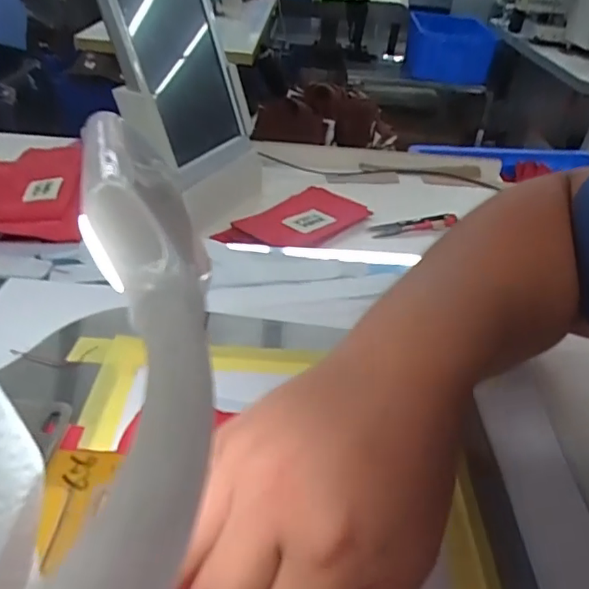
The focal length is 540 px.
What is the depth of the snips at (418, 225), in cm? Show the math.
Edges: (372, 233), (457, 218)
Actual size ≈ 9.7 cm
Apparent size = √((457 − 372)² + (233 − 218)²) = 86 px
Depth = focal length × actual size ÷ apparent size = 540 × 9.7 ÷ 86 = 60.9 cm
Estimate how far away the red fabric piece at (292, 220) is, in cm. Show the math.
Edges: (212, 237), (371, 213)
Actual size ≈ 17.6 cm
Apparent size = √((371 − 212)² + (237 − 213)²) = 161 px
Depth = focal length × actual size ÷ apparent size = 540 × 17.6 ÷ 161 = 59.0 cm
